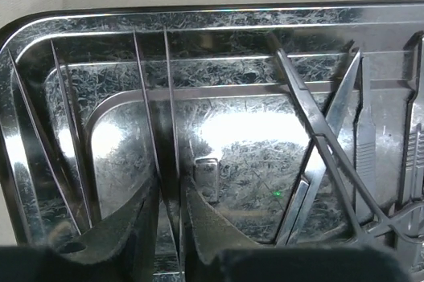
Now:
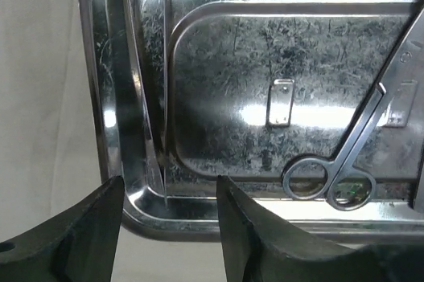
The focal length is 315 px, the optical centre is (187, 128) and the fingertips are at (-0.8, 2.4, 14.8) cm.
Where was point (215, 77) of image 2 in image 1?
[136, 161]
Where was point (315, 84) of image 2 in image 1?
[239, 161]
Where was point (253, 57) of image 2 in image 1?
[173, 140]
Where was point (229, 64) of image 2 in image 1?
[149, 148]
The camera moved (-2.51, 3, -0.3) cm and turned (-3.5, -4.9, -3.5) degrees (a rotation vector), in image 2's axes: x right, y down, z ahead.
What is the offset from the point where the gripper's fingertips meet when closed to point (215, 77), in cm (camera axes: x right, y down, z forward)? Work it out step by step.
Same point in image 1: (136, 161)
Lens distortion: small
Corrected for the turn = (136, 161) rotated by (3.5, 4.9, 3.5) degrees = (162, 139)
Disparity in y = 139 − 77 = 62 px
Pixels from centre = 139 − 128 = 11 px
Depth = (focal length × move down − pixels from centre × move ahead) ÷ disparity = (315 × 3 − 11 × (-0.3)) ÷ 62 = (945 − (-3.3)) ÷ 62 = 948.3 ÷ 62 = 15.3 cm
Right of the camera = (x − centre x) × depth ÷ focal length = (215 − 187) × 15.3 ÷ 315 = 1.4 cm
Down from the camera = (y − centre y) × depth ÷ focal length = (77 − 128) × 15.3 ÷ 315 = -2.5 cm
Offset = (right, down, depth) − fingertips = (1.4, -2.5, 15.3) − (-0.8, 2.4, 14.8) = (2.2, -4.9, 0.5) cm
Between the fingers? no
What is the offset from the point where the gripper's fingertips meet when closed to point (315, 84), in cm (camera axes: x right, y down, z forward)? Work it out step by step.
Same point in image 1: (239, 161)
Lens distortion: small
Corrected for the turn = (239, 161) rotated by (3.5, 4.9, 3.5) degrees = (265, 146)
Disparity in y = 146 − 84 = 62 px
Pixels from centre = 146 − 128 = 18 px
Depth = (focal length × move down − pixels from centre × move ahead) ÷ disparity = (315 × 3 − 18 × (-0.3)) ÷ 62 = (945 − (-5.4)) ÷ 62 = 950.4 ÷ 62 = 15.3 cm
Right of the camera = (x − centre x) × depth ÷ focal length = (315 − 187) × 15.3 ÷ 315 = 6.2 cm
Down from the camera = (y − centre y) × depth ÷ focal length = (84 − 128) × 15.3 ÷ 315 = -2.1 cm
Offset = (right, down, depth) − fingertips = (6.2, -2.1, 15.3) − (-0.8, 2.4, 14.8) = (7.0, -4.5, 0.5) cm
Between the fingers? no
